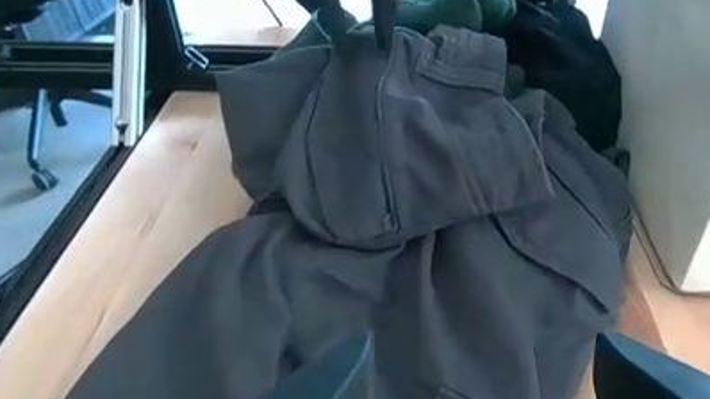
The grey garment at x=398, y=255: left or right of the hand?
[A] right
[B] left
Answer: B
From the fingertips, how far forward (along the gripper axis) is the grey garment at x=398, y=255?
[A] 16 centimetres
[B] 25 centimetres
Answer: B
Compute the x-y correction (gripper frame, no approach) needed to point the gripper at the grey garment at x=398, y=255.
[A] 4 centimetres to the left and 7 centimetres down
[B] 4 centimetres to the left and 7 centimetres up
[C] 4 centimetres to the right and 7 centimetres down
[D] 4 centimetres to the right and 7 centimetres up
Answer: A
